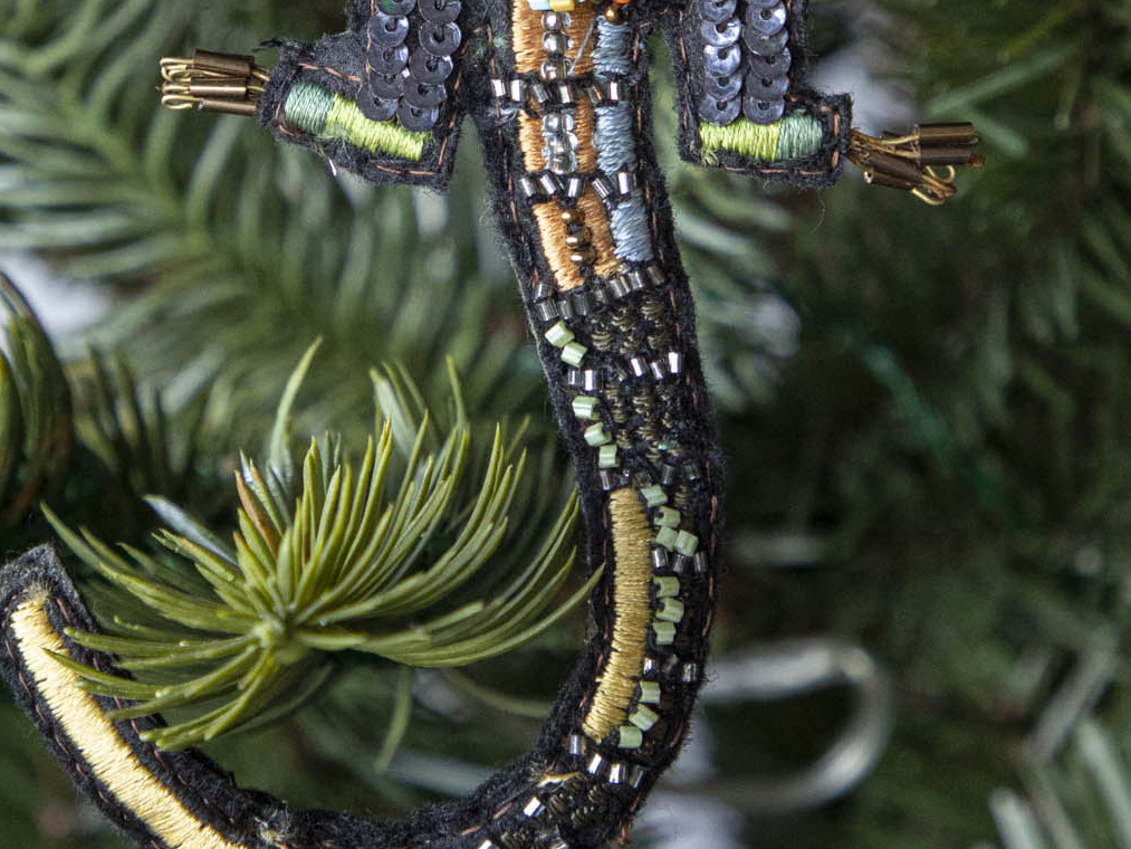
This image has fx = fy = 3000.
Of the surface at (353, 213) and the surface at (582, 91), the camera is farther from the surface at (353, 213).
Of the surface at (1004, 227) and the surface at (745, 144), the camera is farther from the surface at (1004, 227).
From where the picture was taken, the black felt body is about 10 inches away.
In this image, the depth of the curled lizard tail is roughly 10 inches.
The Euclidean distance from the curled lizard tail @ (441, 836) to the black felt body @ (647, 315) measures 2 inches.
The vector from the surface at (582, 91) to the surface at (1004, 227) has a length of 3 inches.
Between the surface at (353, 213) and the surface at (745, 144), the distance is 3 inches.
